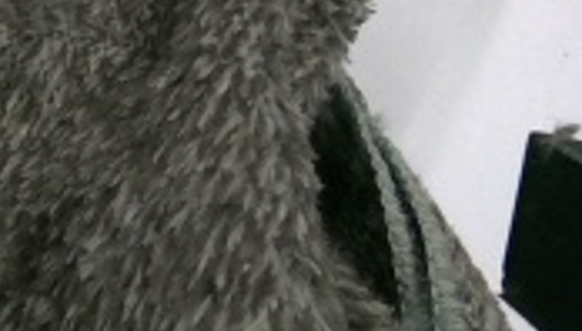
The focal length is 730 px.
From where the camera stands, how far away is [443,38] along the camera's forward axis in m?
0.215

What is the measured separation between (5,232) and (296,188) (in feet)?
0.175

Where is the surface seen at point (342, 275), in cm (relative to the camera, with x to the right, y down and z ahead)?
(0.9, 2.0, 14.3)

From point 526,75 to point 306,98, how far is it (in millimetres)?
98

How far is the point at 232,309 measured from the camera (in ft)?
0.319

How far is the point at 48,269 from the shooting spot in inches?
4.49

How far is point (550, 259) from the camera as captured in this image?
0.101 meters

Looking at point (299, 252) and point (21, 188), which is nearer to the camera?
point (299, 252)

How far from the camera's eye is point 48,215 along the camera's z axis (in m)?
0.118

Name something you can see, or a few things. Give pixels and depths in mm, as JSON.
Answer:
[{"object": "grey fuzzy cloth", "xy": [168, 152], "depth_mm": 105}]

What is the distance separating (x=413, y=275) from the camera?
14.5cm

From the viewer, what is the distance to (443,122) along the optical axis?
0.204 metres

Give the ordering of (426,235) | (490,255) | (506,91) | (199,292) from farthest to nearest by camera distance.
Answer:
(506,91), (490,255), (426,235), (199,292)

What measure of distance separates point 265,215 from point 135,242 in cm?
2.0

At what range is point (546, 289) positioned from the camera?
102mm

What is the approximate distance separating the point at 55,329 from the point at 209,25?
53mm

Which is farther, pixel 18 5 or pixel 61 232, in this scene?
pixel 18 5

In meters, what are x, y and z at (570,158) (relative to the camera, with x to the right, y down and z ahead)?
(0.033, -0.001, 0.096)
